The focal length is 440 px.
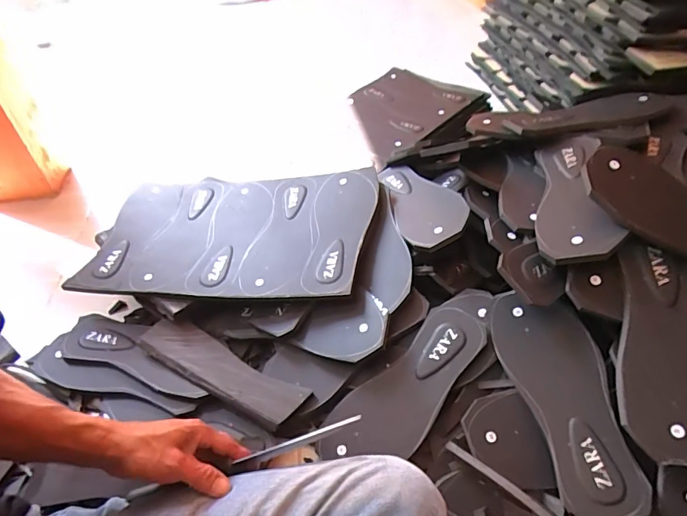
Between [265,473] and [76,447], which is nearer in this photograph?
[76,447]

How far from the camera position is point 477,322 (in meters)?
0.545

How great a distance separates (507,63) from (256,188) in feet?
2.581

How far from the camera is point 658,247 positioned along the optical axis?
47.6cm

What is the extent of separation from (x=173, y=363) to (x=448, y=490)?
379 mm

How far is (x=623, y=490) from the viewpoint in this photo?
0.422m

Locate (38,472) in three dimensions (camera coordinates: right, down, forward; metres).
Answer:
(-0.367, 0.258, 0.525)

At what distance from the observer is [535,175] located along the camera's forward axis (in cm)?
62.9

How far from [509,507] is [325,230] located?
418 mm

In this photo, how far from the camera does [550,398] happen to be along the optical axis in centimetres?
48.5

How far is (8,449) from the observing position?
36.8 cm

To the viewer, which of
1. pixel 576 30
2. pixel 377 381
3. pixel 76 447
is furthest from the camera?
pixel 576 30

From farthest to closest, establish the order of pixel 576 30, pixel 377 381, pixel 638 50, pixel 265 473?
pixel 576 30 → pixel 638 50 → pixel 377 381 → pixel 265 473

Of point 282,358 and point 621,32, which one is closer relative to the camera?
point 282,358

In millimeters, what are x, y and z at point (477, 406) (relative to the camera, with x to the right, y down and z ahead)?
(152, 168, 496)

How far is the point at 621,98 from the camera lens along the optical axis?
697 millimetres

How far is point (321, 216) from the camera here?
68.9 centimetres

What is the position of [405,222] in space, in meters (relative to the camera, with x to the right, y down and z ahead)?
(0.095, -0.055, 0.669)

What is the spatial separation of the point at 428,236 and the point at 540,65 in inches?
24.24

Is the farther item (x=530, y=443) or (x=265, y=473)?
(x=530, y=443)

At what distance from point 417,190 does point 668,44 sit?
20.74 inches

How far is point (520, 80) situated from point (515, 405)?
89.6 centimetres

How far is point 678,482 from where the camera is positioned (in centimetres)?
42.0
